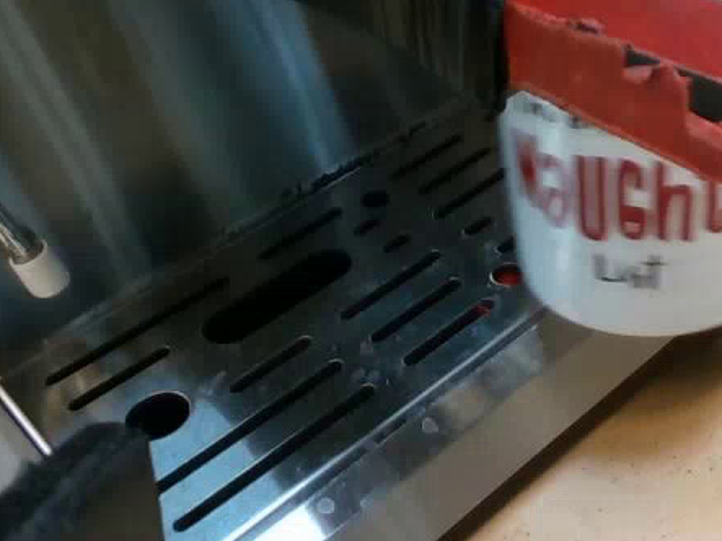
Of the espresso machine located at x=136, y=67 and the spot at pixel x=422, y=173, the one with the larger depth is the spot at pixel x=422, y=173.
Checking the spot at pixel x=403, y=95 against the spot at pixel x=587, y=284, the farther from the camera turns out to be the spot at pixel x=403, y=95.
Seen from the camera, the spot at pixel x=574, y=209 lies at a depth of 0.252 meters.
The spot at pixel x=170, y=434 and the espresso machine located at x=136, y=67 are 0.112 meters apart.
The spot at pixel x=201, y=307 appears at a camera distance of 0.328 meters.
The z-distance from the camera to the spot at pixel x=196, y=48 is 0.321 meters.
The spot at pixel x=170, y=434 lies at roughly 0.287 meters from the camera.
